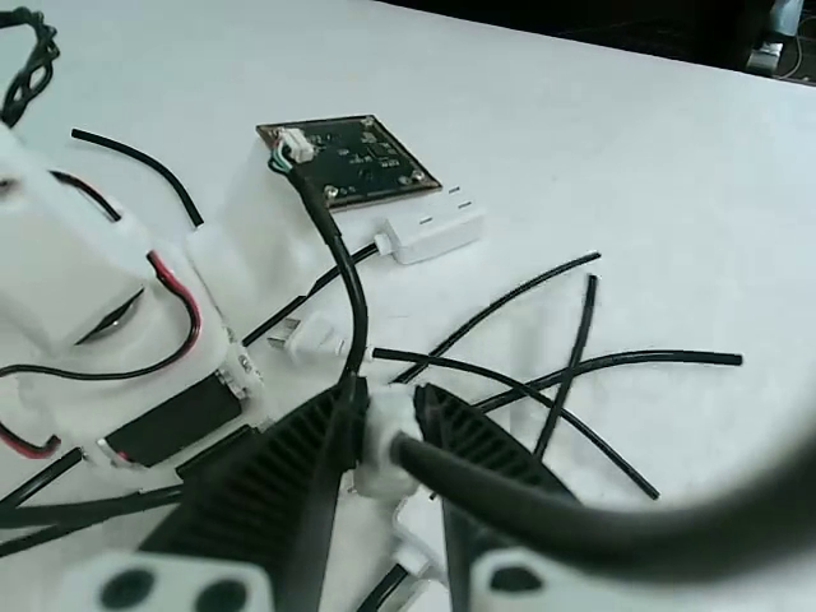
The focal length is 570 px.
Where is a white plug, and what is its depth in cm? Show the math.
Position in the image: (449, 222)
Endpoints: (377, 248), (479, 206)
Size in pixels = sqrt((479 - 377)^2 + (248 - 206)^2) = 110 px
Real size: about 5.5 cm
Depth = focal length * real size / size in pixels = 570 * 5.5 / 110 = 28.5 cm
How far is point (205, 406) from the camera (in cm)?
15.4
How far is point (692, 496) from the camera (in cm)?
22.4
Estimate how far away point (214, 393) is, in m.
0.15
